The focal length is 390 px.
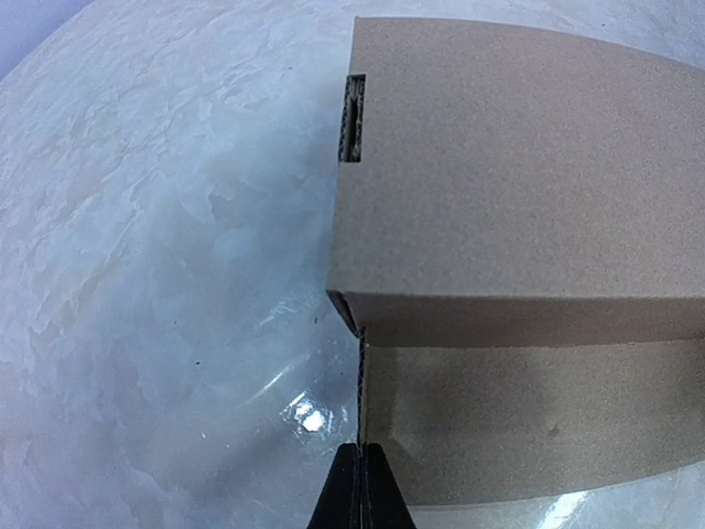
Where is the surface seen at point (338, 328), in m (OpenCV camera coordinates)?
(-0.005, 0.021, 0.125)

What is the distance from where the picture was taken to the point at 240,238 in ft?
0.465

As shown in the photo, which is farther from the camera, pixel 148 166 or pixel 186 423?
pixel 148 166

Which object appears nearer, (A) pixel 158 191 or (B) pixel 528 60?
(B) pixel 528 60

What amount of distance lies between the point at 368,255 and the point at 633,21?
277 millimetres

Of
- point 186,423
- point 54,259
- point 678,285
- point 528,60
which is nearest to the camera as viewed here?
point 678,285

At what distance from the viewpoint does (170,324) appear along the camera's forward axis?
13.1 centimetres

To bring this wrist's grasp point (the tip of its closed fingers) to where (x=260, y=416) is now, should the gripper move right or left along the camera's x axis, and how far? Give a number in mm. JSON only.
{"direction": "left", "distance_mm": 31}

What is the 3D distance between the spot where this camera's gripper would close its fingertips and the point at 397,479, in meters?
0.022

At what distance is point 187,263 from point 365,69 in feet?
0.312

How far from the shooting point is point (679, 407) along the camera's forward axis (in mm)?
99

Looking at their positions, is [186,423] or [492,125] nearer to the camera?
[492,125]

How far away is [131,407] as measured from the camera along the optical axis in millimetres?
120

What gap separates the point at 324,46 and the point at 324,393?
0.551ft

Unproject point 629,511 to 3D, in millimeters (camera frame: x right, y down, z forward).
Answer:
(94, 84, 90)

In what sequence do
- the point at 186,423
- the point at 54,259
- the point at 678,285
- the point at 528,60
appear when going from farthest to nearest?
1. the point at 54,259
2. the point at 186,423
3. the point at 528,60
4. the point at 678,285

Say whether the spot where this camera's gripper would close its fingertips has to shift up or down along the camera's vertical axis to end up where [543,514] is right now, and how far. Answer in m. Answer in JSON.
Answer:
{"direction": "down", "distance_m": 0.028}

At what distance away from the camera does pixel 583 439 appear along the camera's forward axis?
10.2 centimetres

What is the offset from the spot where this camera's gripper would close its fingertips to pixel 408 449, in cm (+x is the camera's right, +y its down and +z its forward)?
(1.5, 0.5, 1.4)

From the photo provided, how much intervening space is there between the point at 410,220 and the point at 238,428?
3.41 inches

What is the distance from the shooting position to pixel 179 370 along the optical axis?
124mm

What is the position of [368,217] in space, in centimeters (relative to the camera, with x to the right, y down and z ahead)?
(0.3, -1.0, 8.2)

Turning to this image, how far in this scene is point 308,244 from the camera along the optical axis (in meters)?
0.138

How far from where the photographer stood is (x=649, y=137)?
0.085 meters

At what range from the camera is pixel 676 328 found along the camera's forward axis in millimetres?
94

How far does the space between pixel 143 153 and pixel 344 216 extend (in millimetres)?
138

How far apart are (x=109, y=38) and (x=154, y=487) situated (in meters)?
0.305
